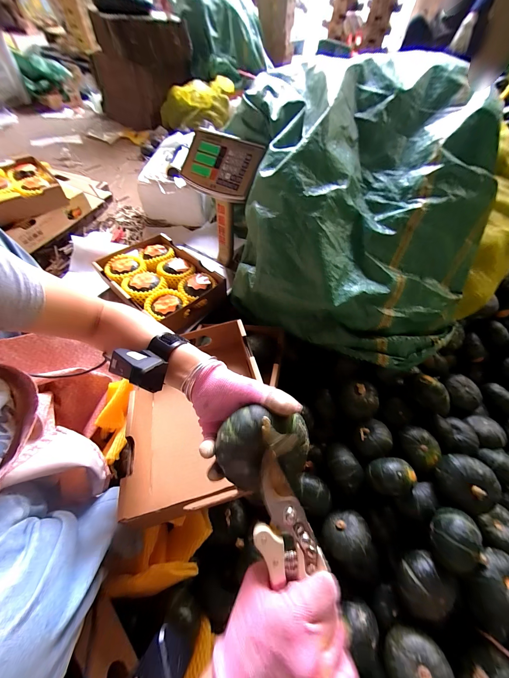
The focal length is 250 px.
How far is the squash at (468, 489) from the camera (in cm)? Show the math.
Opposite edges: (438, 462), (498, 502)
True size ≈ 12.9 cm
Size in the image = √((498 - 438)² + (502 - 462)²) = 72 px
Distance = focal length · true size / size in the image = 250 · 12.9 / 72 = 44.8 cm
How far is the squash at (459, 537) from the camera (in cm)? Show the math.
Opposite edges: (456, 509), (457, 574)
True size ≈ 10.5 cm
Size in the image = √((457 - 456)² + (574 - 509)²) = 65 px
Distance = focal length · true size / size in the image = 250 · 10.5 / 65 = 40.4 cm
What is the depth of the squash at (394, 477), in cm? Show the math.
Opposite edges: (367, 477), (417, 477)
True size ≈ 8.8 cm
Size in the image = 417 - 367 = 50 px
Distance = focal length · true size / size in the image = 250 · 8.8 / 50 = 44.0 cm
